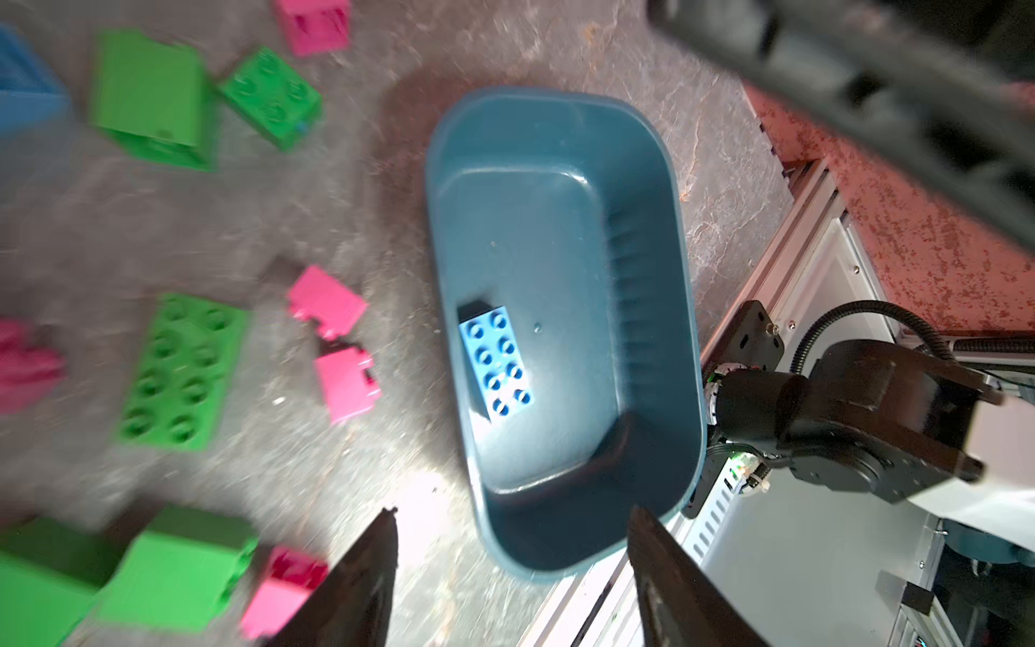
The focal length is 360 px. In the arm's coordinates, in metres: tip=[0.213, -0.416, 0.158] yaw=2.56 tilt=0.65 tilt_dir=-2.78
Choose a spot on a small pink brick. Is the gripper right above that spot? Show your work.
Small pink brick: pixel (321, 300)
Going straight down, the gripper lands at: (412, 419)
Error right in the image ≈ -0.050 m
Error up in the image ≈ 0.065 m
Image right, in the arm's axes = (cos(yaw), sin(yaw)) = (cos(2.56), sin(2.56)) = (-0.836, 0.549)
Image up, in the arm's axes = (-sin(yaw), cos(yaw)) = (-0.549, -0.836)
Move = error right × image right + error up × image up = -0.050 × (-0.836, 0.549) + 0.065 × (-0.549, -0.836) = (0.006, -0.082) m
New position = tip + move = (0.213, -0.416) + (0.006, -0.082) = (0.219, -0.498) m
Length of the move = √(0.006² + (-0.082)²) = 0.082 m
Lined up (within 0.02 m)? 0.082 ≥ 0.02, so no
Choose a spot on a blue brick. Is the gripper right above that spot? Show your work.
Blue brick: pixel (487, 333)
Going straight down, the gripper lands at: (412, 419)
Error right in the image ≈ 0.040 m
Error up in the image ≈ 0.050 m
Image right, in the arm's axes = (cos(yaw), sin(yaw)) = (cos(2.56), sin(2.56)) = (-0.836, 0.549)
Image up, in the arm's axes = (-sin(yaw), cos(yaw)) = (-0.549, -0.836)
Move = error right × image right + error up × image up = 0.040 × (-0.836, 0.549) + 0.050 × (-0.549, -0.836) = (-0.061, -0.020) m
New position = tip + move = (0.213, -0.416) + (-0.061, -0.020) = (0.152, -0.436) m
Length of the move = √((-0.061)² + (-0.020)²) = 0.064 m
Lined up (within 0.02 m)? 0.064 ≥ 0.02, so no
